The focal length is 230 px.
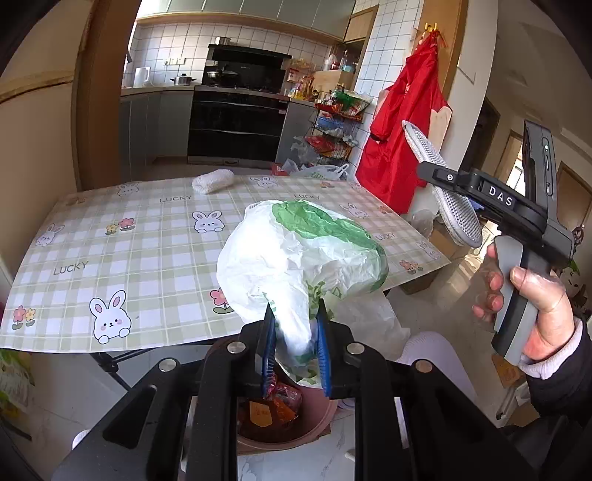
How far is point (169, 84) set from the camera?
176.8cm

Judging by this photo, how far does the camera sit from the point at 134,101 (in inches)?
38.15

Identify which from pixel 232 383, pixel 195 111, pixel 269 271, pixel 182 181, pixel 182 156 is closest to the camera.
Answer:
pixel 232 383

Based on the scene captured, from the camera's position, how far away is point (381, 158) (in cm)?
111.7

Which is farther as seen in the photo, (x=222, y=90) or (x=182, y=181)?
(x=222, y=90)

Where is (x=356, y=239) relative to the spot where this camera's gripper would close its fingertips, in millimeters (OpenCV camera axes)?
(41, -39, 17)

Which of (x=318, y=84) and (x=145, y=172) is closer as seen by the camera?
(x=145, y=172)

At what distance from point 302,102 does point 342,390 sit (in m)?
2.31

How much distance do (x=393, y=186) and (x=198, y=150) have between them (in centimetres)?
184.7

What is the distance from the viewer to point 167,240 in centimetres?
42.3

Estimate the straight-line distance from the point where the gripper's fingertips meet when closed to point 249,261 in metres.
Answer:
0.04

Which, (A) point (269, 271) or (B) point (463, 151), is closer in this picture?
(A) point (269, 271)

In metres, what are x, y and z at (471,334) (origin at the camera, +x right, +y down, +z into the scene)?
(1.199, 0.599, 1.111)

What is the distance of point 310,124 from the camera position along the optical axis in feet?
6.67

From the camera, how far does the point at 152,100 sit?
1304mm

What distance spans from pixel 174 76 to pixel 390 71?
219.8cm

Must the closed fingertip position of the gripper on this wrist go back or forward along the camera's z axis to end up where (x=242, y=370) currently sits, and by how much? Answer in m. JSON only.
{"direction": "back", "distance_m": 0.060}

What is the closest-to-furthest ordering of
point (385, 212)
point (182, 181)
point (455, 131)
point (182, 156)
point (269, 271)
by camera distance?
point (269, 271)
point (182, 181)
point (385, 212)
point (455, 131)
point (182, 156)

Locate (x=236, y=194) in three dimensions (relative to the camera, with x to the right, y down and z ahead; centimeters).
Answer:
(-17.1, -15.4, 64.9)

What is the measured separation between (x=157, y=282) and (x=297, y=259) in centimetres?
32.2

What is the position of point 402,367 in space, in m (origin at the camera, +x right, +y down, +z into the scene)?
(0.039, 0.044, 0.067)

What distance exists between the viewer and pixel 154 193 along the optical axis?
55.8cm

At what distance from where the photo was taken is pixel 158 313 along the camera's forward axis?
0.29 m

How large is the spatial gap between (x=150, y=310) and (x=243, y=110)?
2086 millimetres

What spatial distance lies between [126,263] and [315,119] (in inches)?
76.99

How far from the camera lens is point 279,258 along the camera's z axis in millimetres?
122

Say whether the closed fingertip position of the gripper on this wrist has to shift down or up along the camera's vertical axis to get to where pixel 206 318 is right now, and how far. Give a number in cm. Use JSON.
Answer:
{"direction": "down", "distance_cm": 7.4}
